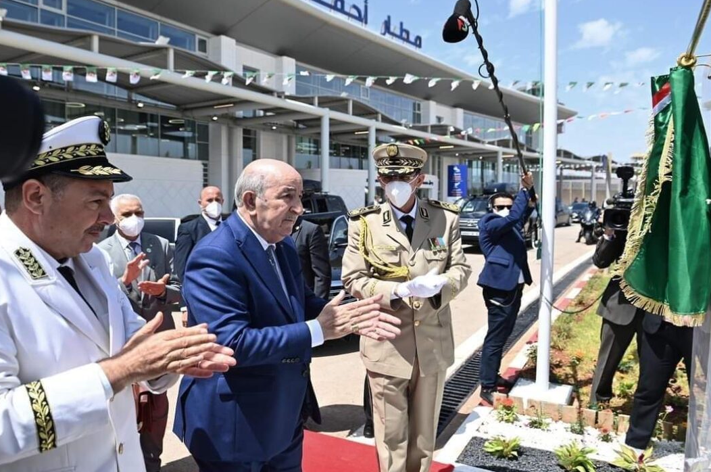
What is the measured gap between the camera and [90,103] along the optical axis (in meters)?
17.8

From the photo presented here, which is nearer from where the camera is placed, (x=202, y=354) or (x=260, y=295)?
(x=202, y=354)

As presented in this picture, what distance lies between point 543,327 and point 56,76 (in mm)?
17368

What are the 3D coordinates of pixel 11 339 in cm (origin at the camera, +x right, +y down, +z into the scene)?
(-92, 28, 135)

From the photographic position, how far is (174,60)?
52.5 feet

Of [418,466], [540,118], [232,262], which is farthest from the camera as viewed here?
[540,118]

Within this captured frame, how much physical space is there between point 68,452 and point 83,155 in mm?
897

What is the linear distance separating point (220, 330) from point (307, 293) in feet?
2.44

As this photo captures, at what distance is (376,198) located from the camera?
2706 cm

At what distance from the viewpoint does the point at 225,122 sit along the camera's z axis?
72.7 ft

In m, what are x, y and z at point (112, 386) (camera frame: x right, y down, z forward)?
(-0.67, 0.42, 1.40)

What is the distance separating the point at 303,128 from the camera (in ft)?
84.2

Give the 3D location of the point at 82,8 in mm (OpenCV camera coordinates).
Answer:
(-9908, -8263, 18364)

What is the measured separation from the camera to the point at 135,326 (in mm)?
1892

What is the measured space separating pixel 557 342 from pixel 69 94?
57.0ft

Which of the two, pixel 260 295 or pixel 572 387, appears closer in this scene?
pixel 260 295

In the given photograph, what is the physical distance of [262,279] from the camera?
2.19 meters

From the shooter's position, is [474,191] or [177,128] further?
[474,191]

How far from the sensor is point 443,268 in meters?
3.26

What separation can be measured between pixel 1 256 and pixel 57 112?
18.5 meters

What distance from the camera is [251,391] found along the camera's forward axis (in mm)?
2099

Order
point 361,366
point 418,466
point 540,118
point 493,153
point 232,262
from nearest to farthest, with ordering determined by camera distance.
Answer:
point 232,262 → point 418,466 → point 540,118 → point 361,366 → point 493,153

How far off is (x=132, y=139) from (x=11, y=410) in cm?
1982
